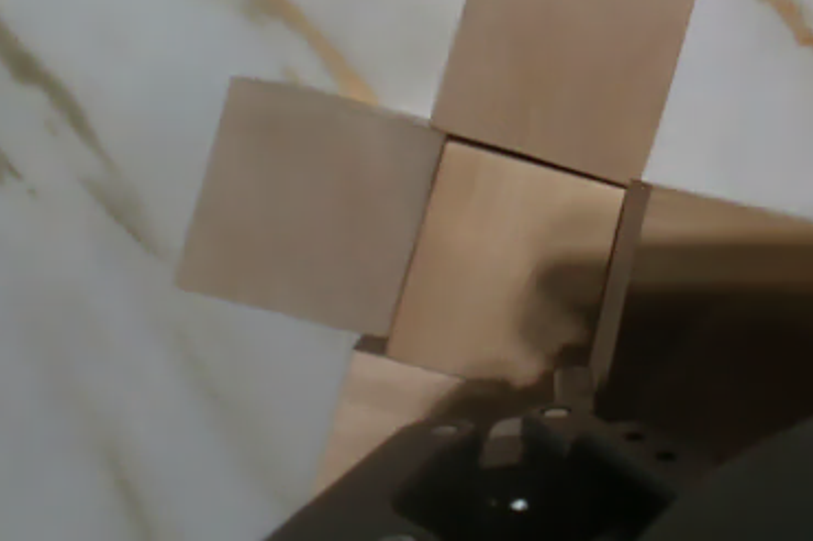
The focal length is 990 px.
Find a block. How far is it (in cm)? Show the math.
Pixel: (568, 45)
Edges: (460, 24), (669, 86)
Size in pixels = sqrt((669 - 460)^2 + (86 - 24)^2) = 218 px
True size ≈ 5.7 cm
Depth = focal length * true size / size in pixels = 990 * 5.7 / 218 = 25.9 cm
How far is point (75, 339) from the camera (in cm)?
32.3
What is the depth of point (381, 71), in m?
0.321
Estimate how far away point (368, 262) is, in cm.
26.2
